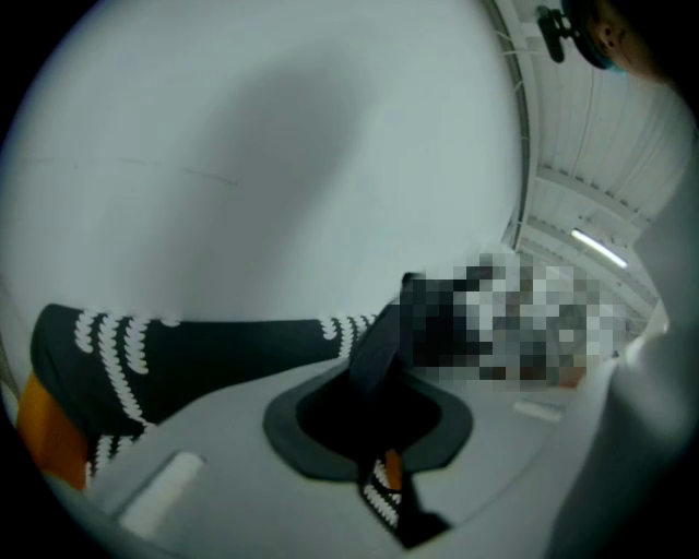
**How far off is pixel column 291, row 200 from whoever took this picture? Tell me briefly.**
Depth: 0.290 meters.

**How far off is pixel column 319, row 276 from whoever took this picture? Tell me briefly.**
Depth: 0.437 meters.

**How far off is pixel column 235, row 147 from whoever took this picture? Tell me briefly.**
Depth: 0.184 meters.

